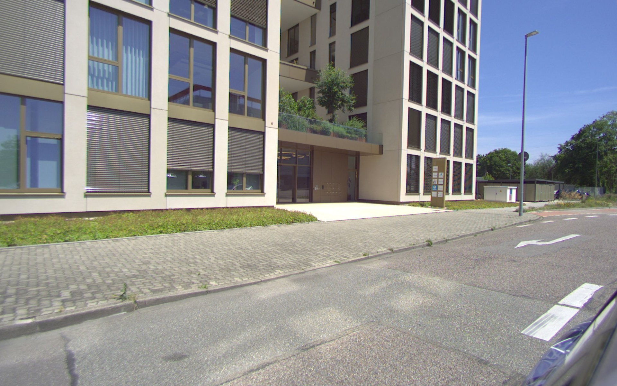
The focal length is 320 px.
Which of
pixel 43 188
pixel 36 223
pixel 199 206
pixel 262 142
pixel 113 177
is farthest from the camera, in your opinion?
pixel 262 142

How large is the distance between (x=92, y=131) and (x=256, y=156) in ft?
22.6

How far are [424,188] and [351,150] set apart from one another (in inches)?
269

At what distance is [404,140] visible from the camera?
24.3 m

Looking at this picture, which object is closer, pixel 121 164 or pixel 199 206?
pixel 121 164

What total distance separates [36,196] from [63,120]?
2571mm

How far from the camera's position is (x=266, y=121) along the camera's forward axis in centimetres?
1609

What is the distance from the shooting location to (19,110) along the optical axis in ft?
34.0

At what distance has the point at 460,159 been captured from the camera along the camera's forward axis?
101 ft

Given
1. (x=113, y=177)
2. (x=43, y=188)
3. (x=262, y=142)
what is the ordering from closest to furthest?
(x=43, y=188), (x=113, y=177), (x=262, y=142)

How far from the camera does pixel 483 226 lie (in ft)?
42.5

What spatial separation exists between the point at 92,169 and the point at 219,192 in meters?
4.92

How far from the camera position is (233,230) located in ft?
32.9

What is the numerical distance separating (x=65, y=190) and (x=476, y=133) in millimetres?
34722

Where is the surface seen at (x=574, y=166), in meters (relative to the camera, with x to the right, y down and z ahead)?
(54.95, -4.54, 64.85)

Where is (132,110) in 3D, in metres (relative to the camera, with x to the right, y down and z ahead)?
(-6.54, -2.87, 12.15)

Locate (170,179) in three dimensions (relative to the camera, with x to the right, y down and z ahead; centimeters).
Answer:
(-569, -38, 1360)

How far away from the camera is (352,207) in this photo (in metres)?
20.1

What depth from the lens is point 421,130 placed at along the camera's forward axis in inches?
1027

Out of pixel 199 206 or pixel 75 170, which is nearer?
pixel 75 170

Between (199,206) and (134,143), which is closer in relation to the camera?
(134,143)

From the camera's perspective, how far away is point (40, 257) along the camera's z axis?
20.2 ft

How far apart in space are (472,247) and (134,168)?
1191 centimetres
